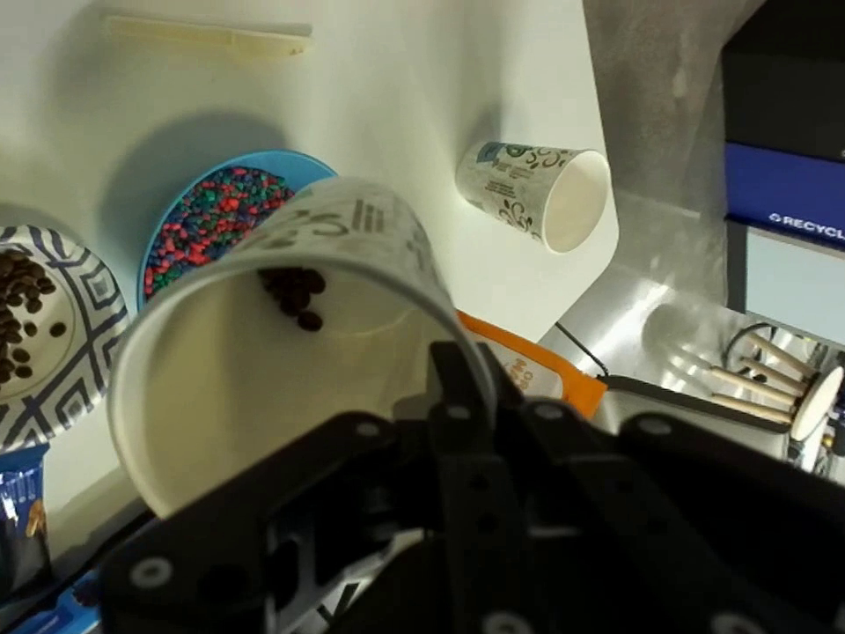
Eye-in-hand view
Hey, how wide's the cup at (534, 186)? 7.1 cm.
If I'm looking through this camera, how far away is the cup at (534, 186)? 52.1 cm.
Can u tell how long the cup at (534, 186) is 12.7 cm.
